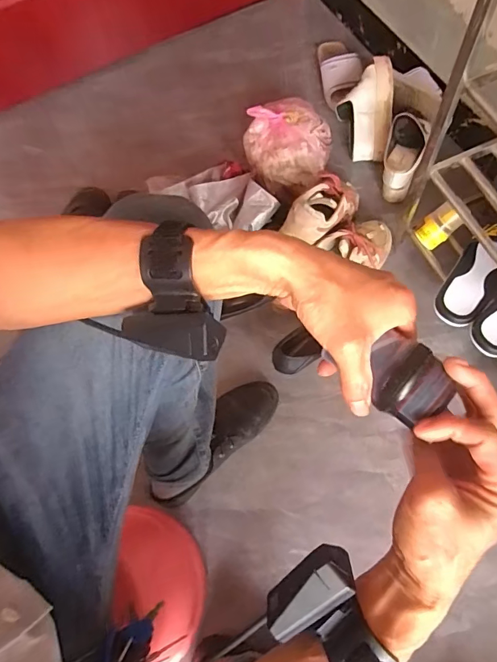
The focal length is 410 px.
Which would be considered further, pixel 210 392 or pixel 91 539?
pixel 210 392

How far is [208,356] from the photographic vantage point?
29.7 cm

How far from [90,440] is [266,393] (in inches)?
15.79

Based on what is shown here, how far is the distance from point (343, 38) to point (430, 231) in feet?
2.314

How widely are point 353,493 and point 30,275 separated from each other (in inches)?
23.72

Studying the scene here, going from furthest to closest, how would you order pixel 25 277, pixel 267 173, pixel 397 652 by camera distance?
pixel 267 173
pixel 25 277
pixel 397 652

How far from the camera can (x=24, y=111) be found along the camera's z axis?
1160mm

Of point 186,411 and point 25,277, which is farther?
point 186,411

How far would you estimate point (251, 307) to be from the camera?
0.777 m

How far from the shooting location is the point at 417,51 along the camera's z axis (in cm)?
93.3

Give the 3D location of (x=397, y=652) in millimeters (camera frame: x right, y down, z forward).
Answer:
(98, 209, 252)

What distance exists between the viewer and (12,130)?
1154mm

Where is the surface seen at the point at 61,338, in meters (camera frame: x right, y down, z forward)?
(-0.153, 0.007, 0.369)

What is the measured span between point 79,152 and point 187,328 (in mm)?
1025

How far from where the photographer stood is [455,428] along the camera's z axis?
9.72 inches

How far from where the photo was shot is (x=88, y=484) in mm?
379

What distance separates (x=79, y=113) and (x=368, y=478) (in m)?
1.146

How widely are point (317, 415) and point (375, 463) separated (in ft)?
0.441

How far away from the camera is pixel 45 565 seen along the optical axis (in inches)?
14.75

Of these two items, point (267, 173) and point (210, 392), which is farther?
point (267, 173)

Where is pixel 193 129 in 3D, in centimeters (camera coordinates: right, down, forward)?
(-13.3, -52.1, 110.9)

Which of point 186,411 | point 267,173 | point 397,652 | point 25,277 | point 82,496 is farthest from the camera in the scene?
point 267,173

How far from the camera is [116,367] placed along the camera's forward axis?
0.372 m
